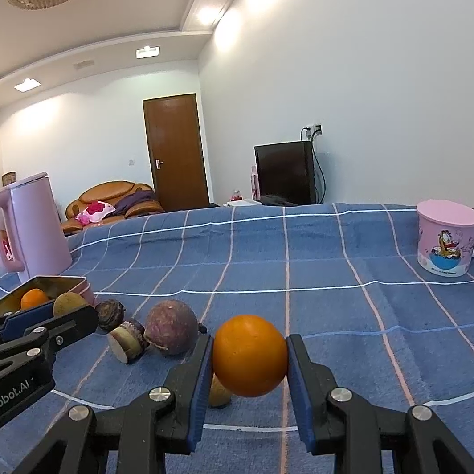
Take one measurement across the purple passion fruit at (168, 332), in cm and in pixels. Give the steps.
True size ≈ 4.6 cm
Opposite edges: (157, 348), (188, 305)
Size in the image = √((188 - 157)² + (348 - 305)²) = 53 px
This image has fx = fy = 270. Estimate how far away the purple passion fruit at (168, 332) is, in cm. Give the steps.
Distance = focal length × true size / size in the image = 270 × 4.6 / 53 = 23.4 cm
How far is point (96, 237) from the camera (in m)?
0.530
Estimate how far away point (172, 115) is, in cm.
380.3
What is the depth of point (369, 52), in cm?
94.1
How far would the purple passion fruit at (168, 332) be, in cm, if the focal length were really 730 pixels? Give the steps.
Distance = focal length × true size / size in the image = 730 × 4.6 / 53 = 63.4 cm
